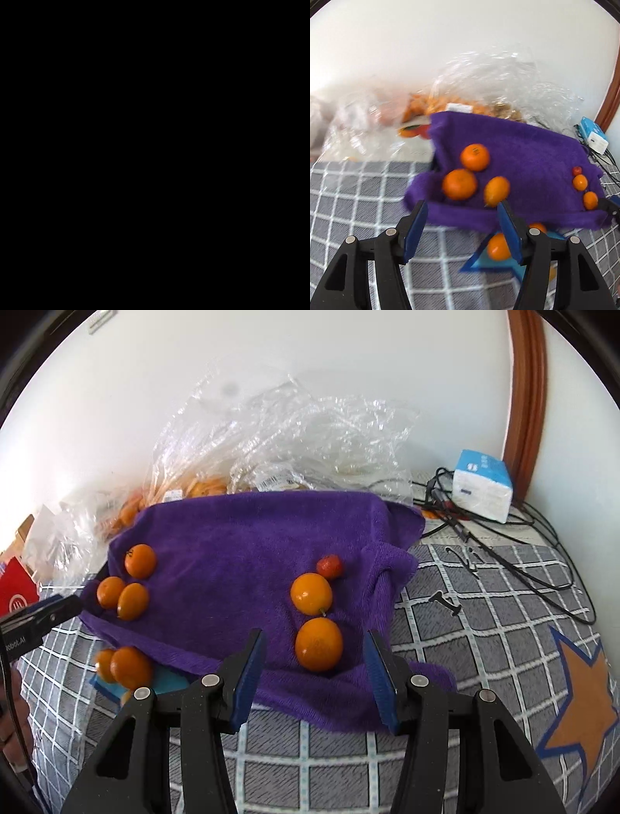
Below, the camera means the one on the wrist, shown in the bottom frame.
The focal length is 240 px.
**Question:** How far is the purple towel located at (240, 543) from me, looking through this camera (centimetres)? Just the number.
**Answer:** 25.8

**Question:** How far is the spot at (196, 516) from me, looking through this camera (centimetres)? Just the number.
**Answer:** 28.8

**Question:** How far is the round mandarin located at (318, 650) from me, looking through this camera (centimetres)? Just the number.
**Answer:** 14.3

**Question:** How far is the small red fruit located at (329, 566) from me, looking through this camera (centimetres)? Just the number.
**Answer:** 19.7

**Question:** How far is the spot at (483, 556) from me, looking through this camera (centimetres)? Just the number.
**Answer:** 21.8

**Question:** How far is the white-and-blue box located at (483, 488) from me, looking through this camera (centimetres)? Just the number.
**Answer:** 24.3

